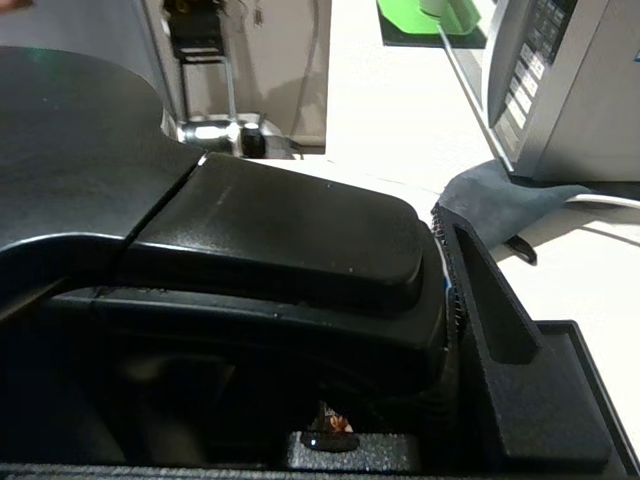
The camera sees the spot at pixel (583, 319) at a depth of 0.396 metres.
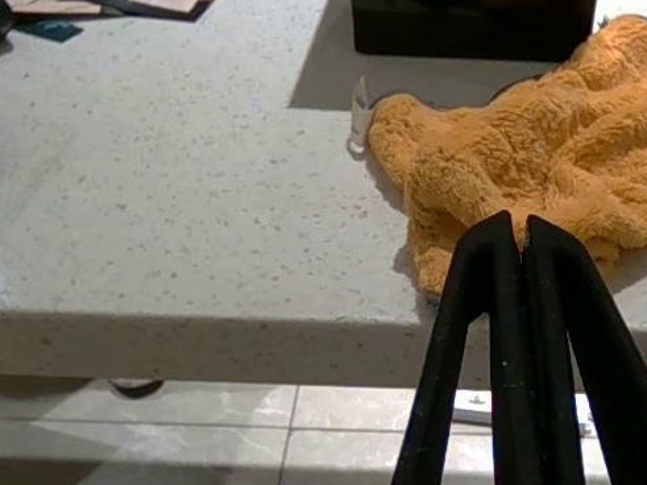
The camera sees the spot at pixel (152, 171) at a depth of 0.432 metres.
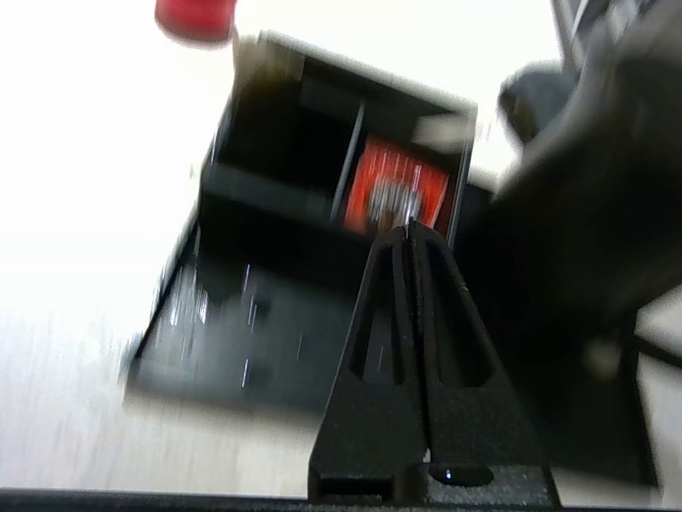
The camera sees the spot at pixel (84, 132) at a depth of 0.337 metres.
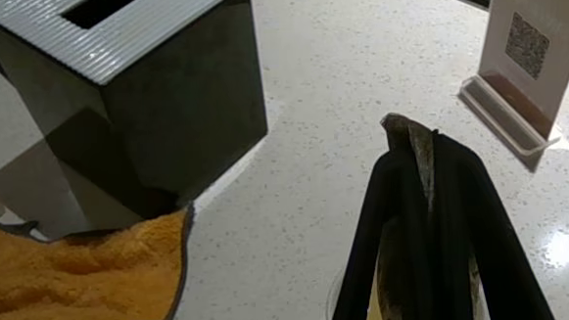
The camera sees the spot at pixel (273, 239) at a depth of 0.508 metres.
